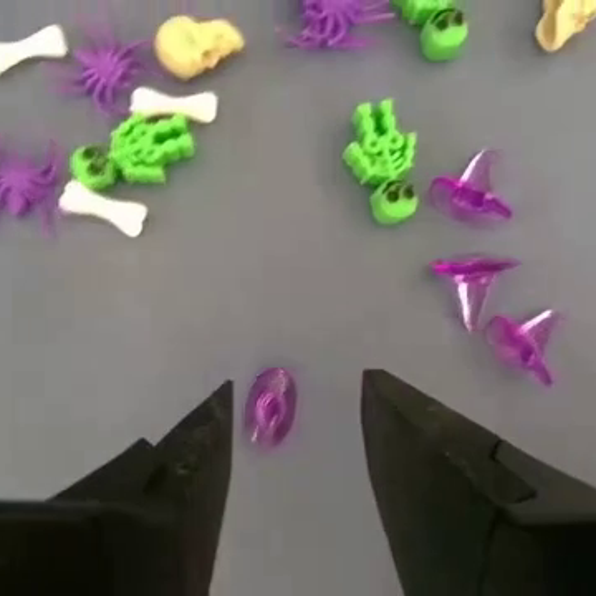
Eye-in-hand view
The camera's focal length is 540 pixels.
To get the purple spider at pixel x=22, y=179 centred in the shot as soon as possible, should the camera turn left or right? Left.
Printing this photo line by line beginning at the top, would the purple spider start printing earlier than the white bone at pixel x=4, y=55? No.
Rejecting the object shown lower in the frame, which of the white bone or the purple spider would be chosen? The white bone.
